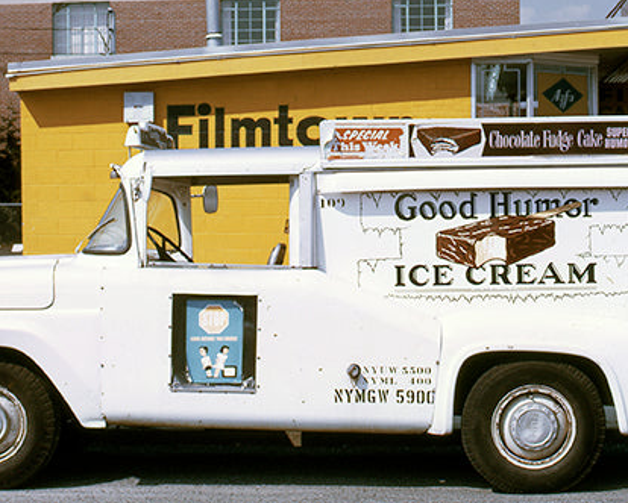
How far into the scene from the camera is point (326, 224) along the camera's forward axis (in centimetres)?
711

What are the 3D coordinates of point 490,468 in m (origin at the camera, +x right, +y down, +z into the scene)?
(1.16, 1.43, 6.91)

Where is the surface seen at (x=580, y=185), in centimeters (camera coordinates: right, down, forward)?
(176, -44, 694)

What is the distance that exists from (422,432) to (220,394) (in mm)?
1355

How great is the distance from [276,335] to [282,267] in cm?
46

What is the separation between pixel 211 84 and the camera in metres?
14.6

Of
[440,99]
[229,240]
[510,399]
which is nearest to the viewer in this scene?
[510,399]

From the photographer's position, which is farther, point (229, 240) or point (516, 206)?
point (229, 240)

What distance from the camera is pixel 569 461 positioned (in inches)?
269

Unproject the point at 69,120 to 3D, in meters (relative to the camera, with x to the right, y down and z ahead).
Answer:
(-3.43, -1.84, 15.06)

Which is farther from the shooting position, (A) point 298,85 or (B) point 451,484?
(A) point 298,85

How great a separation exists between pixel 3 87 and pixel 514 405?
33954mm

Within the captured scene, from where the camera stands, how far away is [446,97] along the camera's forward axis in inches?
561

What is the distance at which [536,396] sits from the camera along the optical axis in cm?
687

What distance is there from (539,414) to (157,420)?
2520 mm

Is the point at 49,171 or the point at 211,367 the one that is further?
the point at 49,171

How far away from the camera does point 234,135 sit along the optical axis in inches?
573

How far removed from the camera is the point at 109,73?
1463 centimetres

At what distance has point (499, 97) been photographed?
1442 cm

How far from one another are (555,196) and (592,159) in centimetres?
34

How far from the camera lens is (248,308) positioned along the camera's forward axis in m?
7.00

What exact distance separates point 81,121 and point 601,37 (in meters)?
7.22

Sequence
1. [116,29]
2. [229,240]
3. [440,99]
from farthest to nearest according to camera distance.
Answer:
[116,29], [440,99], [229,240]
